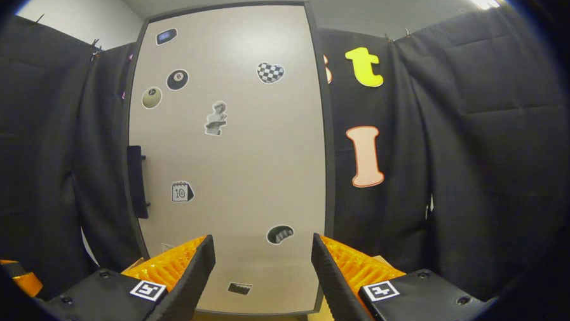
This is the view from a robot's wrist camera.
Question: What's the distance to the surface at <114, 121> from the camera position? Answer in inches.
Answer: 24.3 in from the camera.

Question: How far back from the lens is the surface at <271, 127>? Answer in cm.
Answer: The depth is 32.9 cm.

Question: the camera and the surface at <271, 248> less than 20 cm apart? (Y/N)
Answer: N.

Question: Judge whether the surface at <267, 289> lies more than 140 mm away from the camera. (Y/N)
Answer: Y.

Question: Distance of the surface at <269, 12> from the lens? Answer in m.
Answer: About 0.314 m.

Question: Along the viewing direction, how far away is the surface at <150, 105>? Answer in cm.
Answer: The camera is 30.3 cm from the surface at <150, 105>.

